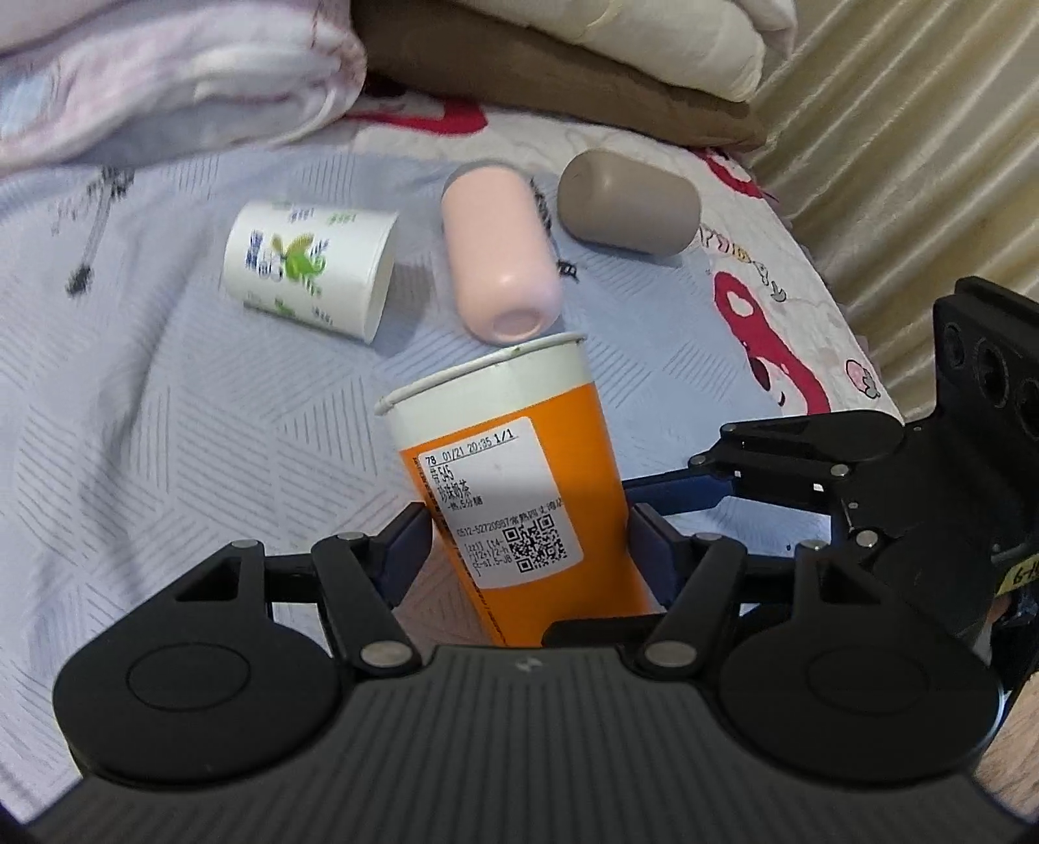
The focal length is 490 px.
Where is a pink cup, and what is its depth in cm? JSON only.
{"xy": [499, 250], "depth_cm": 25.4}
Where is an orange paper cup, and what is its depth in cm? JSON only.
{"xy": [503, 441], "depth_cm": 13.7}
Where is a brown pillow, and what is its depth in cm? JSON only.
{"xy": [438, 48], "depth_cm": 37.8}
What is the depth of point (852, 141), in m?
0.793
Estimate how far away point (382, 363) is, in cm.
24.6
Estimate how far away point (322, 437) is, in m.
0.213
